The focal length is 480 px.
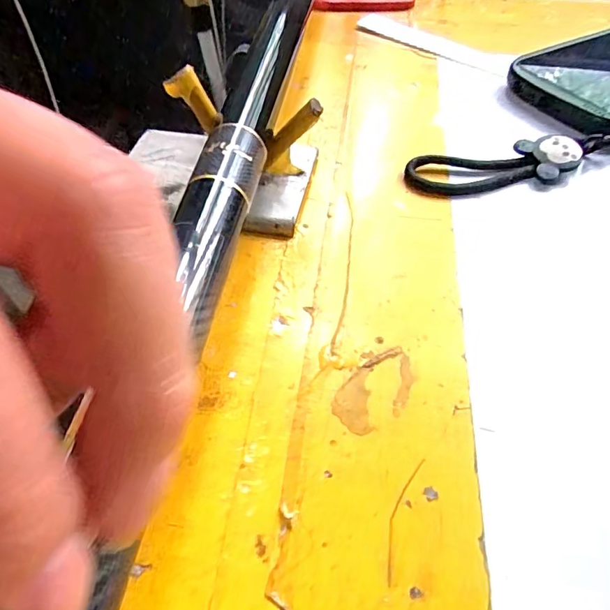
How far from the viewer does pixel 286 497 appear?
12.5 centimetres

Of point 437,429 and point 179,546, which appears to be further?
point 437,429

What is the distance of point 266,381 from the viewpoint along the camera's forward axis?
0.146 metres

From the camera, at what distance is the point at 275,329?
16.0cm

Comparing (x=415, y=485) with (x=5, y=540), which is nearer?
(x=5, y=540)

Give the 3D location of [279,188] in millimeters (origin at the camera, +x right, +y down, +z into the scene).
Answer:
(-11, -48, 199)

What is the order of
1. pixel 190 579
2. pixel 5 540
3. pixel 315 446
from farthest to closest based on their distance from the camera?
pixel 315 446 > pixel 190 579 > pixel 5 540

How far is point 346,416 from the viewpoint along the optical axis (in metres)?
0.140

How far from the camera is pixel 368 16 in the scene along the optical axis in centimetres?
33.4

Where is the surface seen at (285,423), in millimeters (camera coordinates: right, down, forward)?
(-6, 34, 138)

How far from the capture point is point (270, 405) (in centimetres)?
14.1

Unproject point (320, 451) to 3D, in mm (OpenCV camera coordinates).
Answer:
(4, 41, 133)

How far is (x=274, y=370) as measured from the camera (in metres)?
0.149

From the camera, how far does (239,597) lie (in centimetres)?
11.0

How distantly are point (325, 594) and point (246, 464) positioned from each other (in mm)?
37

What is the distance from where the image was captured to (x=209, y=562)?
0.115 metres

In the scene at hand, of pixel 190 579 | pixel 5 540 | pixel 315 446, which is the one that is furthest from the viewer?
pixel 315 446

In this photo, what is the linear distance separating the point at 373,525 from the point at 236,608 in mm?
37

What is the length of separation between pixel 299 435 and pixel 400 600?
47mm

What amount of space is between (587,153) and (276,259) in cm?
15.7

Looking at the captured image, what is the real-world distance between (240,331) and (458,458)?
77mm

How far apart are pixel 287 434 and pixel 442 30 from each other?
11.67 inches

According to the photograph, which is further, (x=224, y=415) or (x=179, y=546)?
(x=224, y=415)
